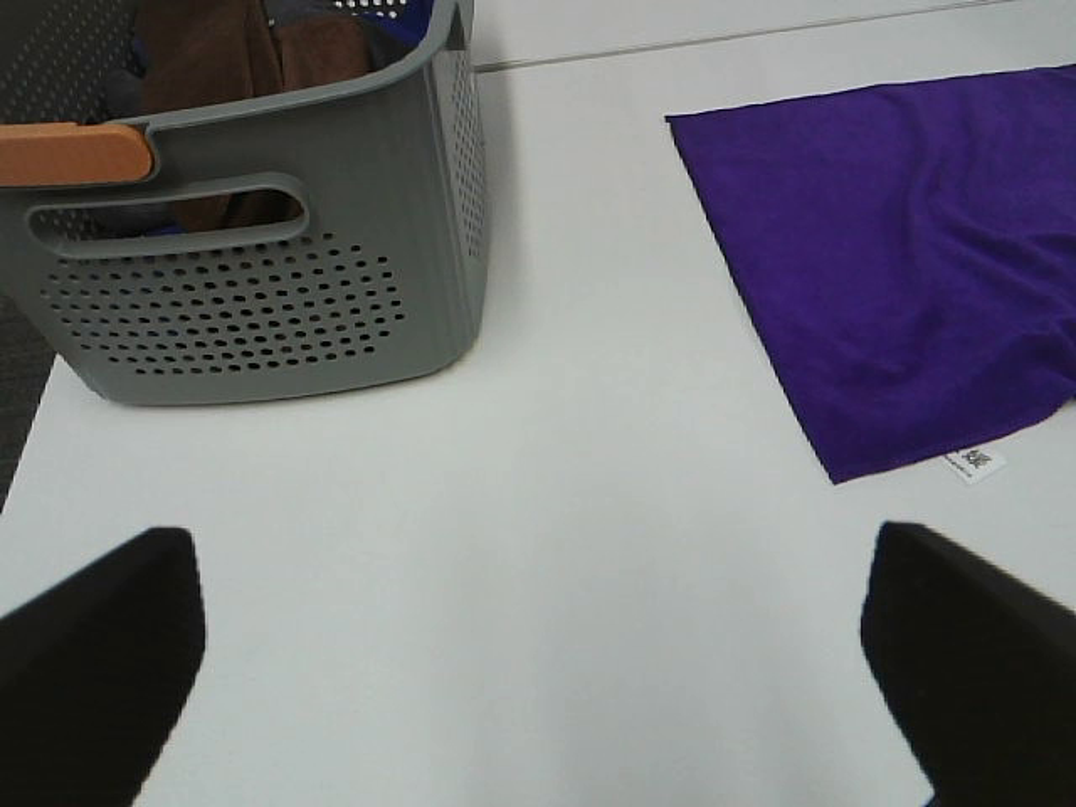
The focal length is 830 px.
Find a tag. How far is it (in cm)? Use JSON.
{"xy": [972, 463], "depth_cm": 42.4}
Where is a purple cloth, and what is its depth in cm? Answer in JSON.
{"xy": [895, 222], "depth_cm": 54.3}
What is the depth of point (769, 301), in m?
0.508
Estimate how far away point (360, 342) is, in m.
0.454
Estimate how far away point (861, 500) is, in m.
0.416
